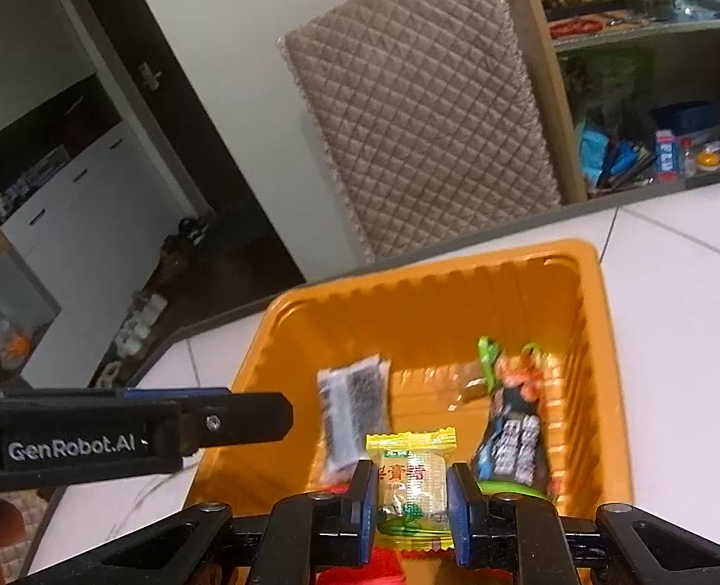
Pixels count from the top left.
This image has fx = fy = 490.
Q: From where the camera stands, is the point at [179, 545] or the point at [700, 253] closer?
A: the point at [179, 545]
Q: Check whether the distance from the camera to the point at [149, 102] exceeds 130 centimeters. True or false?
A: true
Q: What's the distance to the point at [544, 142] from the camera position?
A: 89.9 centimeters
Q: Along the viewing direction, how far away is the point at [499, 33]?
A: 79.9 centimeters
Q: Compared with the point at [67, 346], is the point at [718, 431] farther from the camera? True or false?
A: false
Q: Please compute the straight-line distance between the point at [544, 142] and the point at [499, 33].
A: 23.4 centimeters
